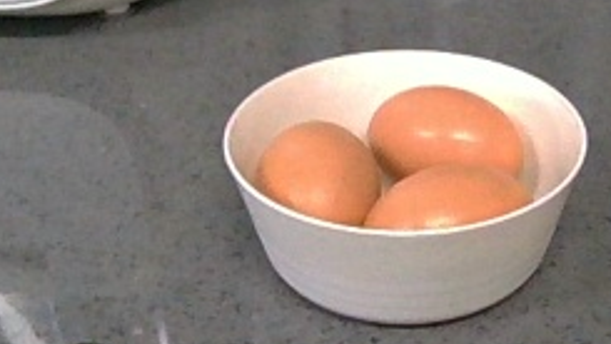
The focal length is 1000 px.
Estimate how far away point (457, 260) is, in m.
0.291
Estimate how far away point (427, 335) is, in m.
0.313
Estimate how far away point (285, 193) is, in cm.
31.4
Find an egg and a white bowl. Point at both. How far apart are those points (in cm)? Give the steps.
Egg: at (442, 198), depth ≈ 30.1 cm
White bowl: at (377, 275), depth ≈ 29.3 cm
Offset across the image ≈ 2.9 cm
Depth offset = 30.1 − 29.3 = 0.8 cm
Total distance = √(offset across the image² + depth offset²) = √(2.9² + 0.8²) = 3.0 cm
